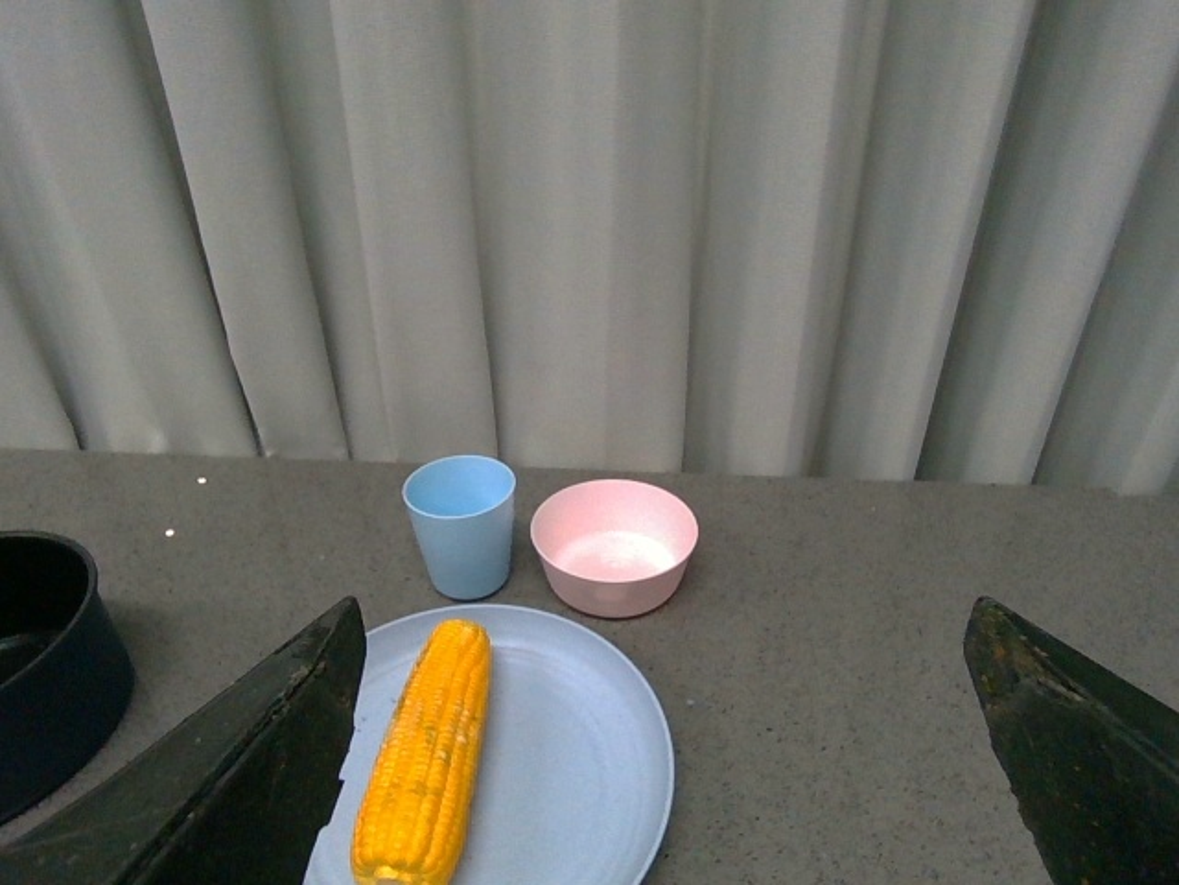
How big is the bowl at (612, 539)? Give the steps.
True span ≈ 11.4 cm
Opposite edges: (536, 548), (693, 548)
Apparent span = 693 - 536 = 157 px
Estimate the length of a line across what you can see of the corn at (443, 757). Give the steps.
True span ≈ 4.9 cm
Opposite edges: (382, 746), (478, 764)
Apparent span = √((478 - 382)² + (764 - 746)²) = 98 px
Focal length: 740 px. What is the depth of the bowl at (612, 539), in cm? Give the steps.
Distance from the camera = focal length × true span / apparent span = 740 × 11.4 / 157 = 53.7 cm
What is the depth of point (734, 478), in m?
0.670
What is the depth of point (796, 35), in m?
0.496
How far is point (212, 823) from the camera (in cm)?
6.7
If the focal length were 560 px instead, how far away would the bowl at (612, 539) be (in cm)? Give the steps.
Distance from the camera = focal length × true span / apparent span = 560 × 11.4 / 157 = 40.7 cm
